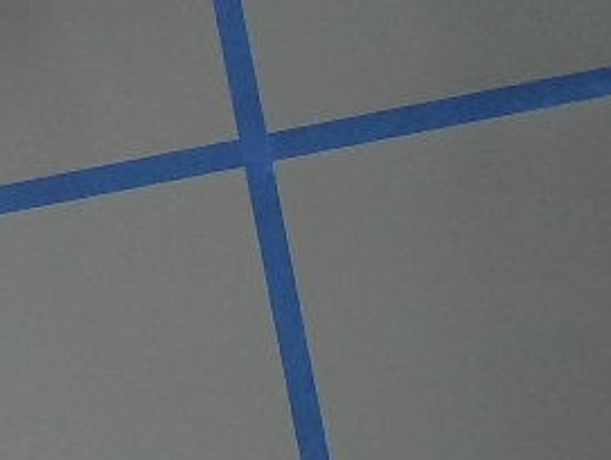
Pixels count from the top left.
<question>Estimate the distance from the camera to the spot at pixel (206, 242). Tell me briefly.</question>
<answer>14 inches or so.</answer>
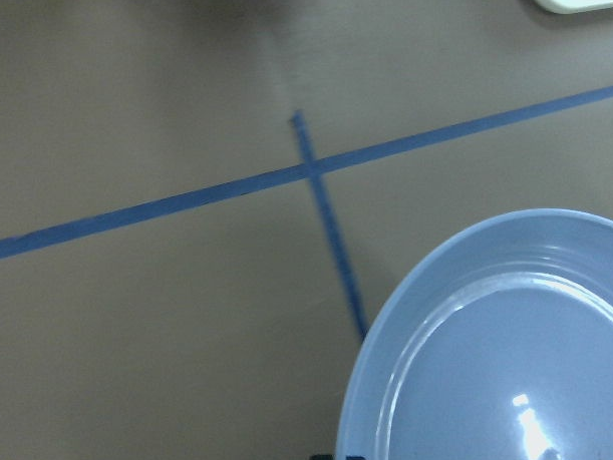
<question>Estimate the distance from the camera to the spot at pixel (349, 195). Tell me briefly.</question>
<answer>12 inches or so.</answer>
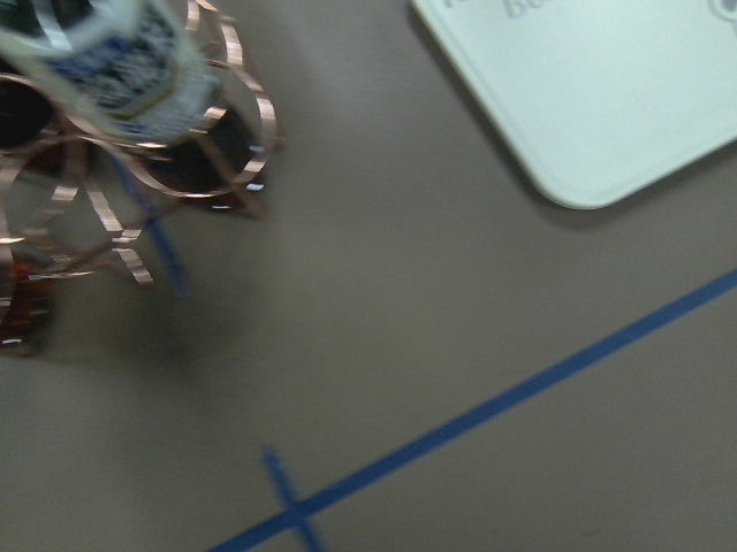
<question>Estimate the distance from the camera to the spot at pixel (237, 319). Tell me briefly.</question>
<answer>13 inches or so.</answer>
